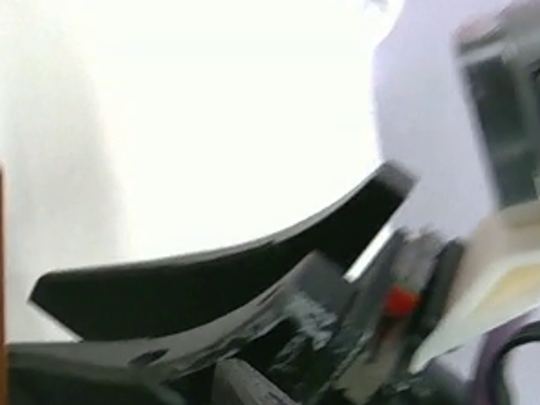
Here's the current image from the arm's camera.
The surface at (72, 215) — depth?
about 31.5 cm
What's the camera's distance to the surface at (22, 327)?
about 27.9 cm
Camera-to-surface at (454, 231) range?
about 72.5 cm
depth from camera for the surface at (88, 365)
about 17.8 cm
